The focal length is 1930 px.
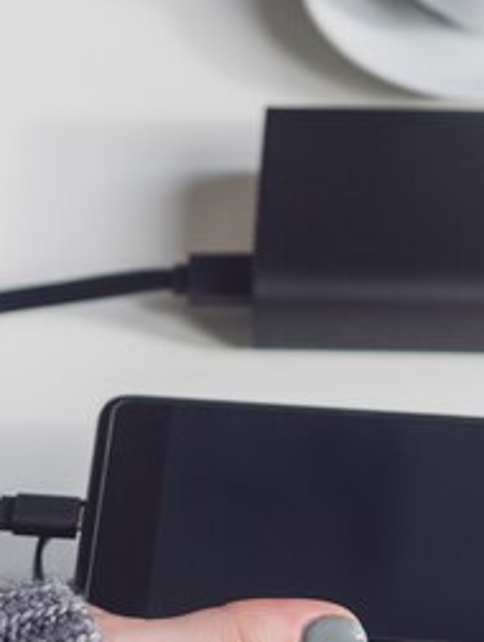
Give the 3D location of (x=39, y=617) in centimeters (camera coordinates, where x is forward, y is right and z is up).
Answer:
(55, -6, -8)

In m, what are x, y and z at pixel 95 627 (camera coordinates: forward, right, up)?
(0.54, -0.04, -0.09)

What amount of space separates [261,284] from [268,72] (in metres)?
0.12

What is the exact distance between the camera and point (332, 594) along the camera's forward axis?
572 millimetres

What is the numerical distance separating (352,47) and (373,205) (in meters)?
0.09

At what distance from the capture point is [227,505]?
1.94 feet

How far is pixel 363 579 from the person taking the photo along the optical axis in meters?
0.57

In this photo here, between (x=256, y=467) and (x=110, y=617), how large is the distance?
7 centimetres

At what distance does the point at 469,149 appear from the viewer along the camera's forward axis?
68 centimetres

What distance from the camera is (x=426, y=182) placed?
2.20 ft

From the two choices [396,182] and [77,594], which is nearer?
[77,594]

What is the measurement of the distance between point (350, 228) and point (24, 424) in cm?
13

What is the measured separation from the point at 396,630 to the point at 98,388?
0.51 feet

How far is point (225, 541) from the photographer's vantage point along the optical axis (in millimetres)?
586

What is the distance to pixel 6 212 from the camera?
71 centimetres

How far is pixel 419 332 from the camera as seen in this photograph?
655 millimetres

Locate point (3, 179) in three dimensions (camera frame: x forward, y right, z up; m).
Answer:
(0.71, -0.09, 0.05)

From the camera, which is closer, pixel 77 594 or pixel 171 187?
pixel 77 594

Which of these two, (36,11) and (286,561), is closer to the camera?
(286,561)

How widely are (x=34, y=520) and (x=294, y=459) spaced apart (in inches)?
3.2

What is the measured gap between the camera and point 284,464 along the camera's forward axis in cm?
60
